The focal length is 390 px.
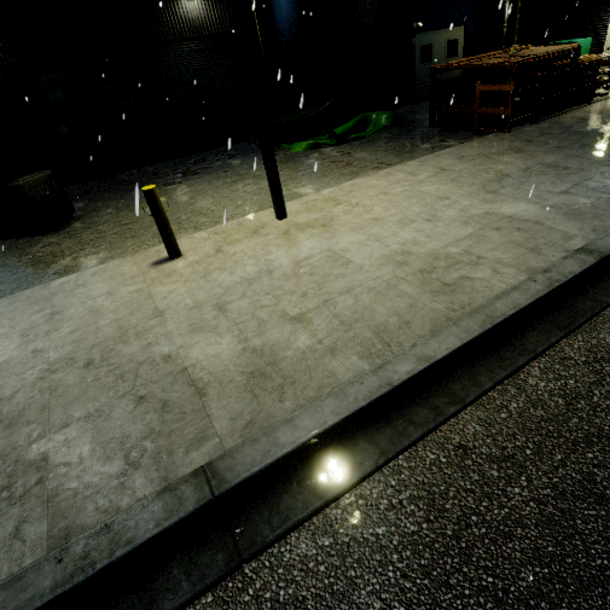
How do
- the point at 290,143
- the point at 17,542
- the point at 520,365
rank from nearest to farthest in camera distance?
1. the point at 17,542
2. the point at 520,365
3. the point at 290,143

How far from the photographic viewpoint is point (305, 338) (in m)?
4.24

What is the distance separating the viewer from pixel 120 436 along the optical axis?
356 cm

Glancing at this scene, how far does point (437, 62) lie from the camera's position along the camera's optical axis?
55.0 feet

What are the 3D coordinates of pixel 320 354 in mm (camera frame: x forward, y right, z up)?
(3984, 169, -506)

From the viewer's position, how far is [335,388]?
3566 millimetres

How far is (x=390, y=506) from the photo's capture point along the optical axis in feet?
9.38

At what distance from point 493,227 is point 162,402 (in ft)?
16.5

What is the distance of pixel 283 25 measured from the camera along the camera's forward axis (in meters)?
18.9

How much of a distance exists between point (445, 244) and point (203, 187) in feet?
24.1

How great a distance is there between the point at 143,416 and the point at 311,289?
2.42 meters

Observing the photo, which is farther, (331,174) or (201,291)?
(331,174)

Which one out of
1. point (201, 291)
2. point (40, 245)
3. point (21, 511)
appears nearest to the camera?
point (21, 511)

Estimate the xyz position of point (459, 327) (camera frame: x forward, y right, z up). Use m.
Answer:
(3.90, 1.60, -0.23)

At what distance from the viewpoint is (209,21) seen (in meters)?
18.3

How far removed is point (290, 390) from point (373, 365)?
83 cm

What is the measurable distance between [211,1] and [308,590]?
74.2ft

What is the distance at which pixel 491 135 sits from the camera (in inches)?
391

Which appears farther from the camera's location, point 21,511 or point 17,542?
point 21,511

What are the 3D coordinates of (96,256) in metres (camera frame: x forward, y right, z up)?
(7.65, -3.98, 0.93)

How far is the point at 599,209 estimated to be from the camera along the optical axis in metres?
5.55

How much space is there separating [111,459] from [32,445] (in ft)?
2.95

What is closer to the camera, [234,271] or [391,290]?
[391,290]
